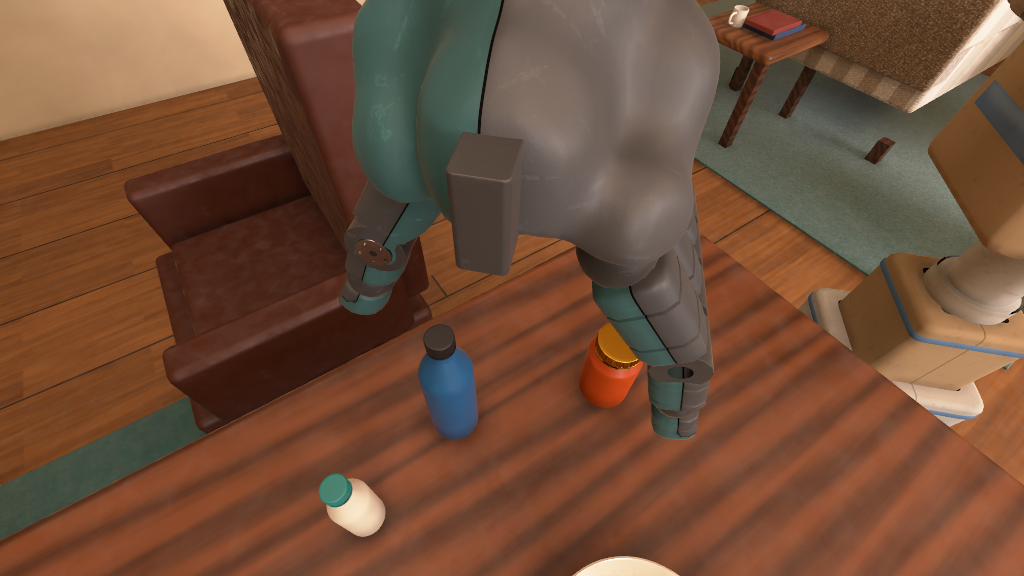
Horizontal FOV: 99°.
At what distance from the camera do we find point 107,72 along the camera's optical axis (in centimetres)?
233.8

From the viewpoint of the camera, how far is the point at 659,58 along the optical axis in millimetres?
119

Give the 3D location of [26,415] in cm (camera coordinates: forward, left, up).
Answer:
(141.1, 156.5, -41.1)

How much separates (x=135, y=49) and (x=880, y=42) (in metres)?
3.709

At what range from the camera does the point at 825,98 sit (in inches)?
106.92

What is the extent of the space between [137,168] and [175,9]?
0.900 m

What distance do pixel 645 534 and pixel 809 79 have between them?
9.059 feet

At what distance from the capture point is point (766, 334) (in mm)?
719

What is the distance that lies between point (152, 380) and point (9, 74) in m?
1.946

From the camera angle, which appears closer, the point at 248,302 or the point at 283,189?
the point at 248,302

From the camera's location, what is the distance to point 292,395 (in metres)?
0.637

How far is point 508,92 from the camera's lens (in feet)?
0.317

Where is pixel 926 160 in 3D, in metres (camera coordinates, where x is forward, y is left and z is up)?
(2.346, -2.221, 0.683)

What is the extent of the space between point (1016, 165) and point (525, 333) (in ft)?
2.171

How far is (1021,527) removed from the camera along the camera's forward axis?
0.553m

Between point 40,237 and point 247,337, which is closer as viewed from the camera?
point 247,337

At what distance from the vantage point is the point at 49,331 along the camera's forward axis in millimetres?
1601

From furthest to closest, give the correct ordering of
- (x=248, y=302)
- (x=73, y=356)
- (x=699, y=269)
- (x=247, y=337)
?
(x=73, y=356)
(x=248, y=302)
(x=247, y=337)
(x=699, y=269)

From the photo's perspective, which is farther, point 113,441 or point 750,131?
point 750,131

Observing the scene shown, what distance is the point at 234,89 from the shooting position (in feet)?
8.675

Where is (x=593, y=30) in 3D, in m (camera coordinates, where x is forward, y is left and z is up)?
(0.108, -0.020, 0.064)

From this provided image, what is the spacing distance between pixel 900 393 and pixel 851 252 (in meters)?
1.579

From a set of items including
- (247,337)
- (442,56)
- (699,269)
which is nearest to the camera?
(442,56)
